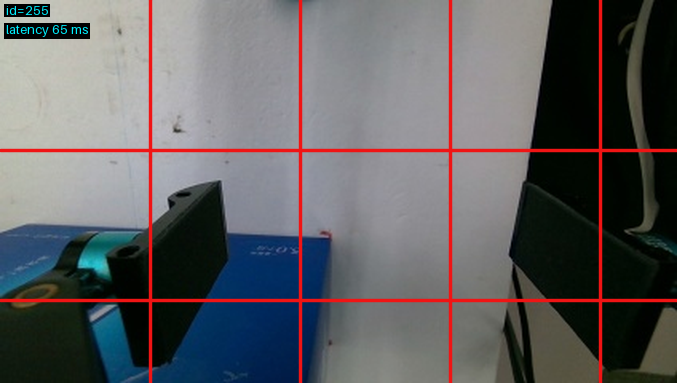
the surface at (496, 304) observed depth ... 11 inches.
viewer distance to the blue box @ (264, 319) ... 6 inches.
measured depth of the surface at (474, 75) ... 9 inches.
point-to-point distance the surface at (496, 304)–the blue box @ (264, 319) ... 8 inches.
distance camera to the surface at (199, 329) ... 6 inches.
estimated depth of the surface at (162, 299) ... 3 inches.
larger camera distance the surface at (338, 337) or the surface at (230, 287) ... The surface at (338, 337).
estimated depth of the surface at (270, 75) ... 10 inches.
